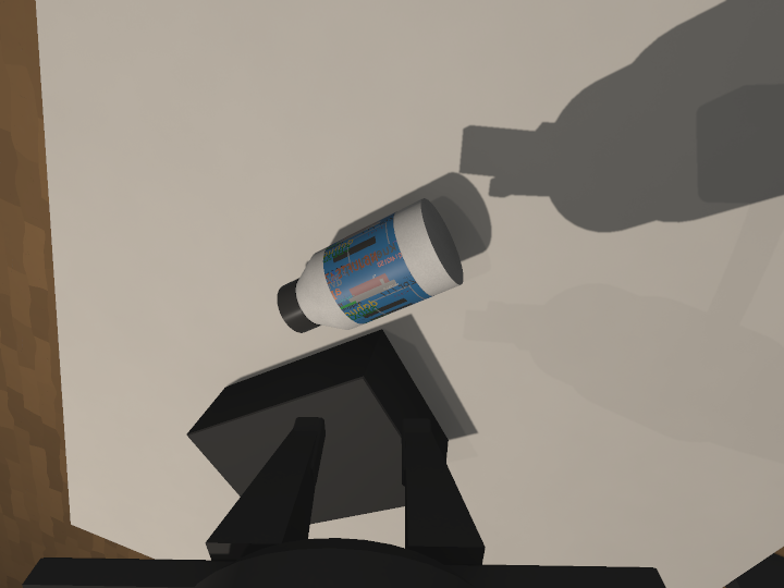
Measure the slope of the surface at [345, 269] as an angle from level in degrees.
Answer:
about 34 degrees
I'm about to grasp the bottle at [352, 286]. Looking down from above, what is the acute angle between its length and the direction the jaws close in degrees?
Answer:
about 30 degrees
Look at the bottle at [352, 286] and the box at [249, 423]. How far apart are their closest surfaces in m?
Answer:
about 0.02m
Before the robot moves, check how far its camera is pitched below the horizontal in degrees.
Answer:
about 61 degrees
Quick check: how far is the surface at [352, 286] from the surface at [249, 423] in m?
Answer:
about 0.12m
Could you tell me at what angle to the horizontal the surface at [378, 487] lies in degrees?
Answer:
about 0 degrees
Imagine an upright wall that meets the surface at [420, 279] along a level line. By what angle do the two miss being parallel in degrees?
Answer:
about 75 degrees
